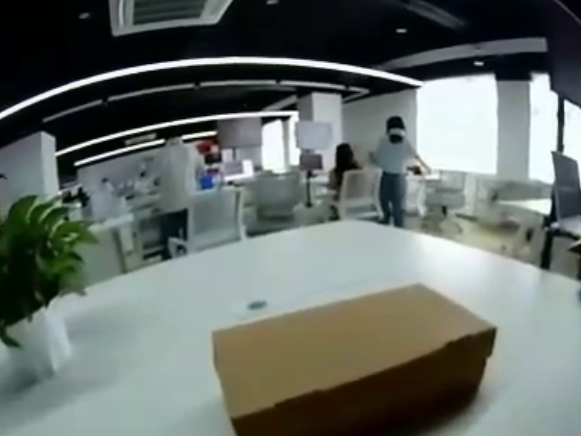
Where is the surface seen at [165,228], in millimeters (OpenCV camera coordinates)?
(-1123, 38, 2775)

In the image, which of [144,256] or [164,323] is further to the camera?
[144,256]

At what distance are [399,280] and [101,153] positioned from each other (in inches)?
292.44

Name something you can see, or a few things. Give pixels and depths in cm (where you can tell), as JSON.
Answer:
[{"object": "white table", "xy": [153, 352], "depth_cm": 50.0}, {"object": "potted green plant", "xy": [8, 283]}, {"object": "shut brown cardboard shoe box", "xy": [352, 367], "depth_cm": 26.3}]

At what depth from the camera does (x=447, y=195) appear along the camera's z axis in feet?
13.780

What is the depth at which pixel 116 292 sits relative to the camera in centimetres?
84.9

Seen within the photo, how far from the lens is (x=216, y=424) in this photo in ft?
1.047

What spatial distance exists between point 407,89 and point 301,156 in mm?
2970

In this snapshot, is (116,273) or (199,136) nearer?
(116,273)

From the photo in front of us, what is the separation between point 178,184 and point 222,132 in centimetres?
85.6

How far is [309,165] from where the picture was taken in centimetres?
387.9

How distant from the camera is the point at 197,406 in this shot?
35.6 centimetres

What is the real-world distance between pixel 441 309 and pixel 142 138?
24.328 feet

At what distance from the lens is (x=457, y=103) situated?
4574 mm

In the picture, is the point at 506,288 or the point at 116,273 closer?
the point at 506,288

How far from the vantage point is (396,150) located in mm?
3222

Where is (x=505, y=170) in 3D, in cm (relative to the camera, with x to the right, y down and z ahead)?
(304.8, -90.3, 399.7)

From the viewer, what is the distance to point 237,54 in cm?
420.7
